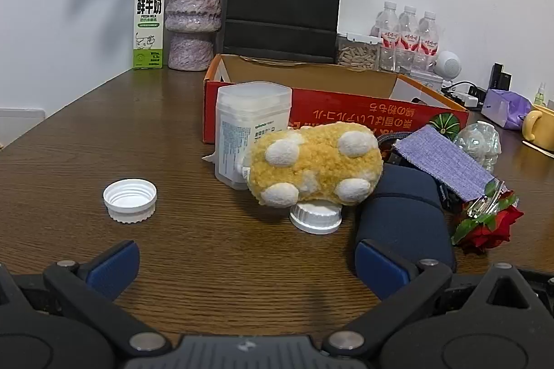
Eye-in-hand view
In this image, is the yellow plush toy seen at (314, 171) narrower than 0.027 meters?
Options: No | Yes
No
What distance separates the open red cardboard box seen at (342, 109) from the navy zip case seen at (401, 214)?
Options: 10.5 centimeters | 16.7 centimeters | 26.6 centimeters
16.7 centimeters
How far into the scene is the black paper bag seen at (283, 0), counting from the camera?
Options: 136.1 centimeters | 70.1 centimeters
70.1 centimeters
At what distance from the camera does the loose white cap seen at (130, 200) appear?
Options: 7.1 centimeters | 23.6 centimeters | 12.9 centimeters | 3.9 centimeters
23.6 centimeters
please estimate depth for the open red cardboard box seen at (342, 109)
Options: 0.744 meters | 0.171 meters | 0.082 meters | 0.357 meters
0.357 meters
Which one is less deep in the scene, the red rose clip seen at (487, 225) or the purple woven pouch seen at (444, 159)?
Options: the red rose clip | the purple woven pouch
the red rose clip
